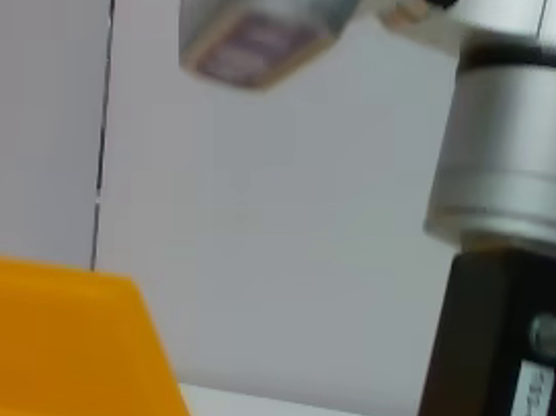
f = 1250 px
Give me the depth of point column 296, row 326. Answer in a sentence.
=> The picture puts point column 296, row 326 at a depth of 0.837 m.
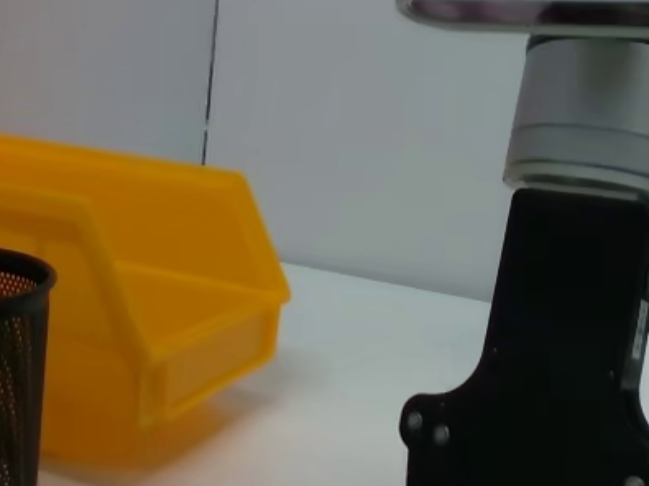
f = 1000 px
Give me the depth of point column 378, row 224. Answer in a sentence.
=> The picture puts point column 378, row 224 at a depth of 0.865 m.
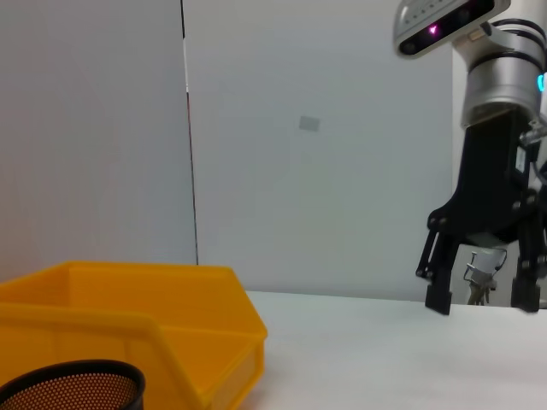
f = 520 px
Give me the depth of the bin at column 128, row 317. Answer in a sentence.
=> The picture puts the bin at column 128, row 317 at a depth of 0.364 m.
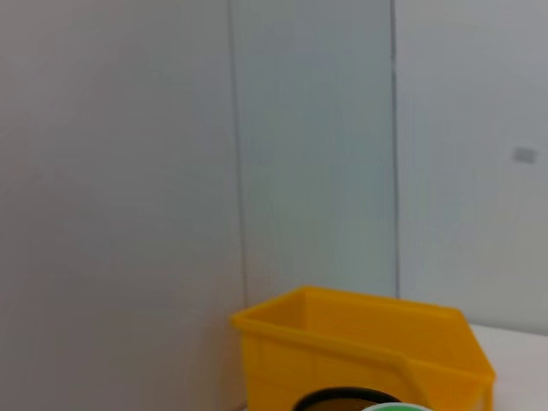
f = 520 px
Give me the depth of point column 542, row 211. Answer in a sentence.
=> The picture puts point column 542, row 211 at a depth of 0.774 m.
